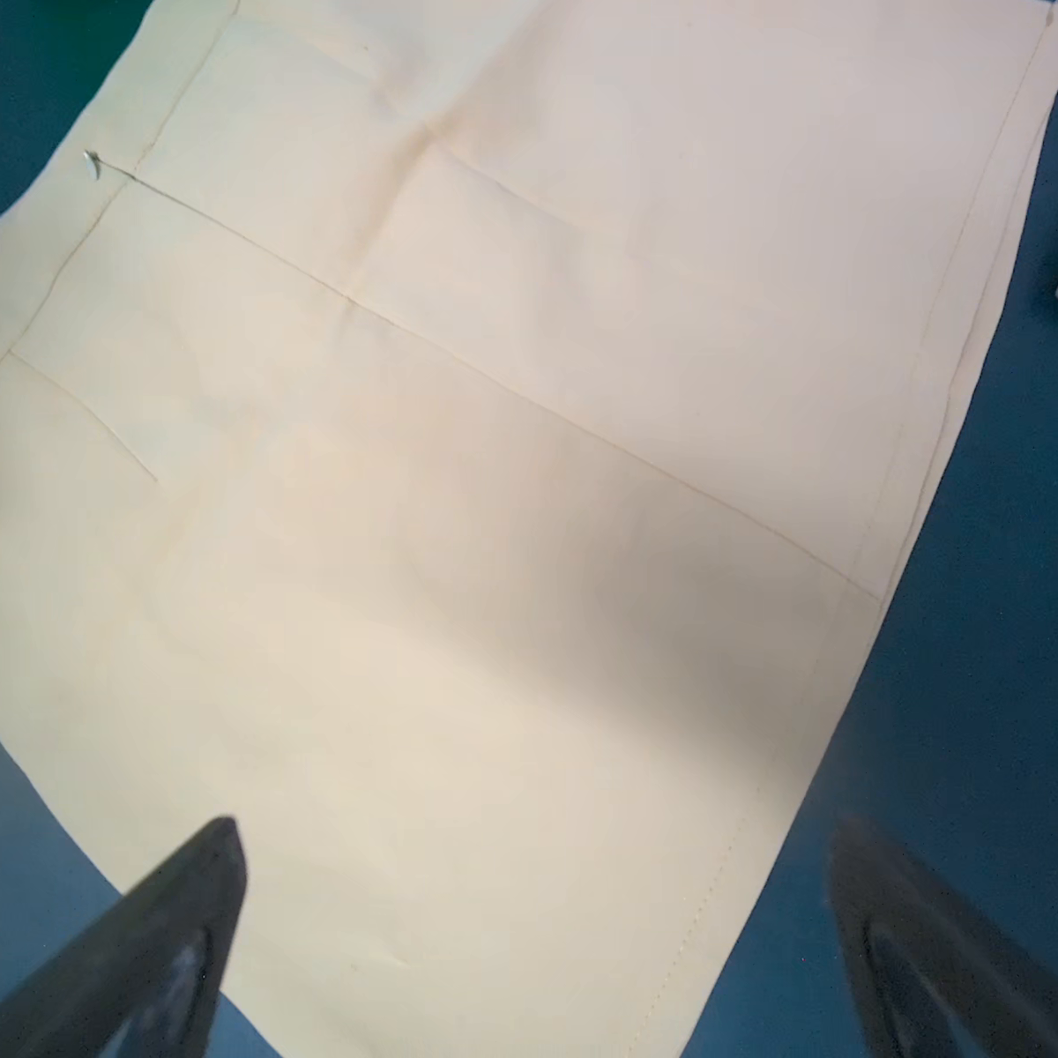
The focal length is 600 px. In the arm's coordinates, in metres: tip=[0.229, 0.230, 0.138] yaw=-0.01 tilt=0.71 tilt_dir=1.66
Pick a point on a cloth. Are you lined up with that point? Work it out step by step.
Cloth: pixel (395, 457)
Spot straight below the gripper: (552, 747)
Gap right in the picture ≈ -0.060 m
Gap up in the picture ≈ 0.101 m
Picture right, in the arm's axes = (cos(yaw), sin(yaw)) = (cos(-0.01), sin(-0.01)) = (1.000, -0.010)
Picture up, in the arm's axes = (-sin(yaw), cos(yaw)) = (0.010, 1.000)
Move = gap right · picture right + gap up · picture up = -0.060 · (1.000, -0.010) + 0.101 · (0.010, 1.000) = (-0.059, 0.102) m
Target = tip + move = (0.229, 0.230) + (-0.059, 0.102) = (0.170, 0.332) m
Length of the move = √((-0.059)² + 0.102²) = 0.118 m
Lined up (within 0.02 m)? 0.118 ≥ 0.02, so no
